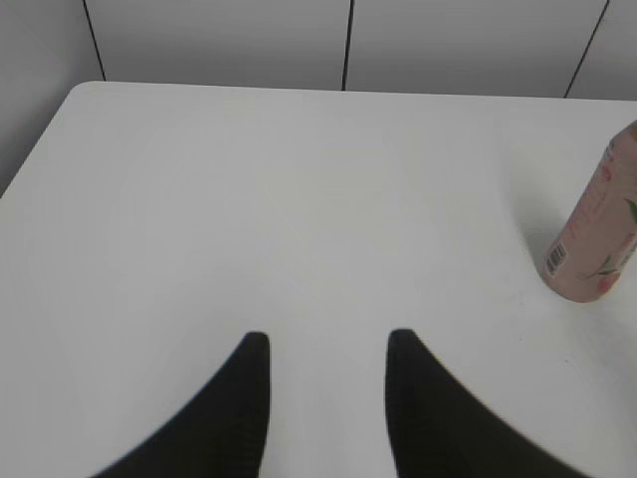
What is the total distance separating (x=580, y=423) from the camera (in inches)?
14.87

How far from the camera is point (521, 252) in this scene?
0.51m

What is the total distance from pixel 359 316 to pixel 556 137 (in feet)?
1.35

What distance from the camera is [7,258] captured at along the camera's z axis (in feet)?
1.54

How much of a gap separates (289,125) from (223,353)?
34.4 cm

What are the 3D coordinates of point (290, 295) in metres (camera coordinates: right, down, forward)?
(-0.026, 0.067, 0.452)

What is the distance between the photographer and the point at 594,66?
0.77m

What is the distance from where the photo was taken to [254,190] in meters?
0.55

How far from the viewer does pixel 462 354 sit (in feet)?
1.36

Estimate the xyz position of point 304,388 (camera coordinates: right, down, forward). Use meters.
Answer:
(-0.011, 0.131, 0.387)

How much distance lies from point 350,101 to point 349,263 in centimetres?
31.3

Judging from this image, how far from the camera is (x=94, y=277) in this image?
0.46 m

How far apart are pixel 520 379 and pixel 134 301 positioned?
33.5 cm

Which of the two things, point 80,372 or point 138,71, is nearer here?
point 80,372

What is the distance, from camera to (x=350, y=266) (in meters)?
0.48

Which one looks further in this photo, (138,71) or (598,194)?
(138,71)

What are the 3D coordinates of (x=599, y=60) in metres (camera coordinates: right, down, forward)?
(0.435, -0.252, 0.765)

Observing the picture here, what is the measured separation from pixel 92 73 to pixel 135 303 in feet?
1.49

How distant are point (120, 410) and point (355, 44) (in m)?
0.59

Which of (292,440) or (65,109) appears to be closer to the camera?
(292,440)

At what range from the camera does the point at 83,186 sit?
543 millimetres
